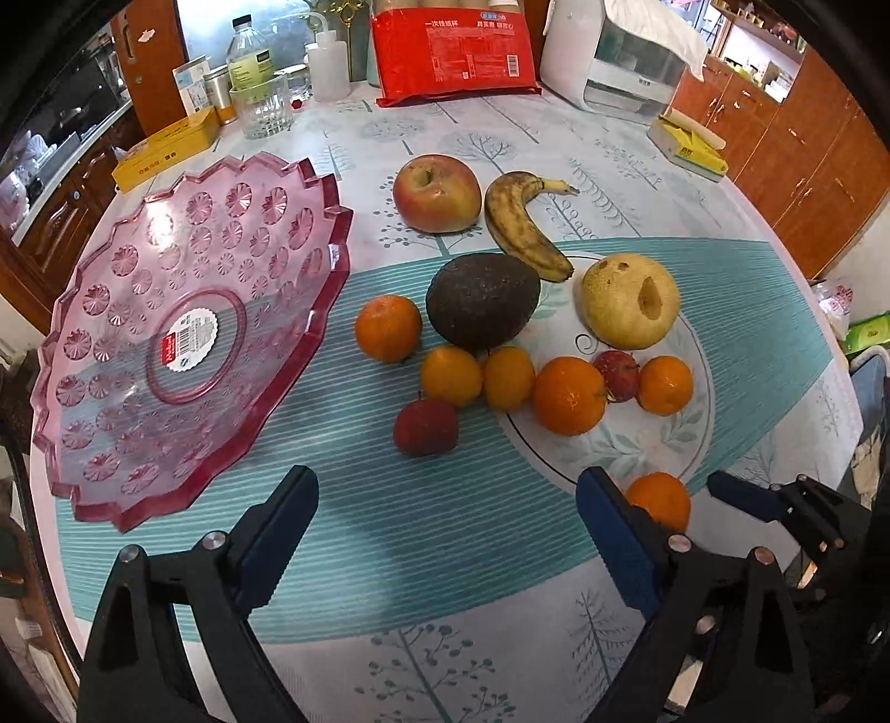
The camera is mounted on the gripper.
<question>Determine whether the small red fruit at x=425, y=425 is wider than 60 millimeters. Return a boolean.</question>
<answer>false</answer>
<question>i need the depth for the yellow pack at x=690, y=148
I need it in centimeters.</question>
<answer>roughly 35.5 centimeters</answer>
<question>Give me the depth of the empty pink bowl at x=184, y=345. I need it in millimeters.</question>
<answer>roughly 199 millimeters</answer>
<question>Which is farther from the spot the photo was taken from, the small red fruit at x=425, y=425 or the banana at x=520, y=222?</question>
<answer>the banana</answer>
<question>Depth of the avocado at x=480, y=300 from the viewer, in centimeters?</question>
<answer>roughly 18.0 centimeters</answer>
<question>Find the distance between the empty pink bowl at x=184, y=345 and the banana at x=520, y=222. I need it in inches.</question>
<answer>roughly 10.5 inches</answer>
